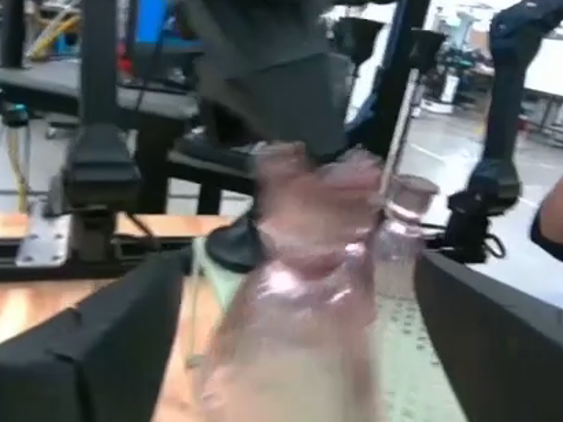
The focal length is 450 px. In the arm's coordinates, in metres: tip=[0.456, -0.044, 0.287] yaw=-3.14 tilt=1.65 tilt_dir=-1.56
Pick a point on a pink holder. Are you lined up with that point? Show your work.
Pink holder: pixel (299, 285)
Going straight down, the gripper lands: below the picture
Offset right in the picture: about 0.004 m
Offset up in the picture: about 0.024 m
Picture right, in the arm's axes = (cos(yaw), sin(yaw)) = (cos(-3.14), sin(-3.14)) = (-1.000, -0.002)
Picture up, in the arm's axes = (-sin(yaw), cos(yaw)) = (0.002, -1.000)
Move = offset right * picture right + offset up * picture up = 0.004 * (-1.000, -0.002) + 0.024 * (0.002, -1.000) = (-0.004, -0.024) m
Goal = tip + move = (0.456, -0.044) + (-0.004, -0.024) = (0.452, -0.068) m
Length of the move = sqrt((-0.004)^2 + (-0.024)^2) = 0.024 m
Lined up (within 0.02 m)? 0.024 >= 0.02, so no
